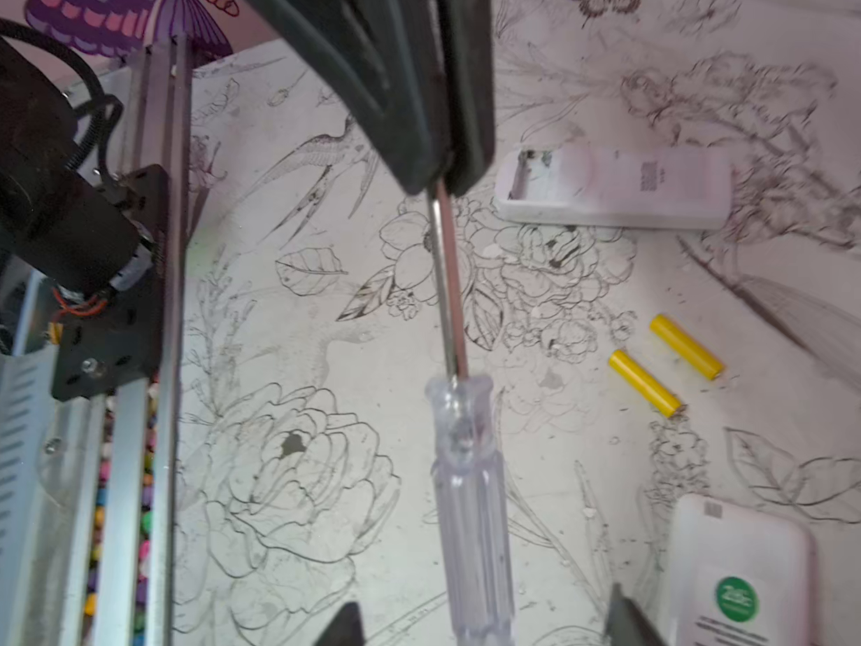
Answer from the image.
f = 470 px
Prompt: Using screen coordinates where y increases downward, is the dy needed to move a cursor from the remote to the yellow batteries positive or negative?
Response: Negative.

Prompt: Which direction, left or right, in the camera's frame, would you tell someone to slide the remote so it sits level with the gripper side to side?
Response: Left.

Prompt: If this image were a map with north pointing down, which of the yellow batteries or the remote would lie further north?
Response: The remote.

